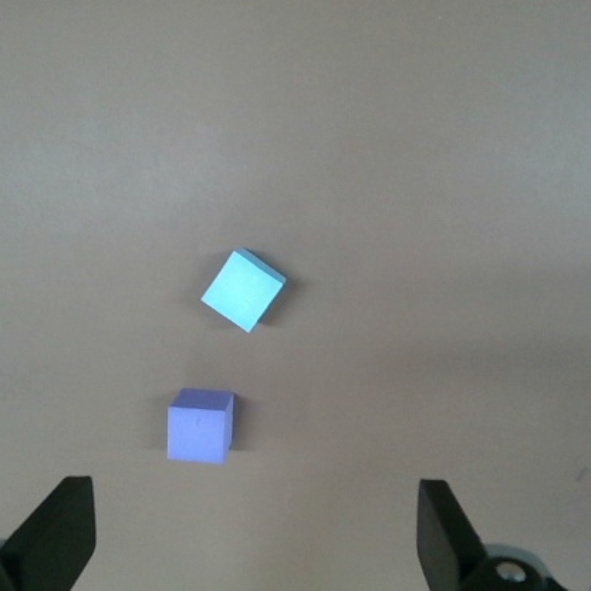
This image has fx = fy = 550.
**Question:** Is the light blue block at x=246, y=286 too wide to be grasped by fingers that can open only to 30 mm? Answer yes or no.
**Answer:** yes

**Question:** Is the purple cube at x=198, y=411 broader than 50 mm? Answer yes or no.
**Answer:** yes

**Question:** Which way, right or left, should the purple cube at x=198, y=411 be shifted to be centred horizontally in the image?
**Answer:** right

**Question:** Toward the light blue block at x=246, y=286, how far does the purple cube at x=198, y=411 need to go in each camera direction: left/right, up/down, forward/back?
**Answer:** 52 mm right, 129 mm up, 25 mm back

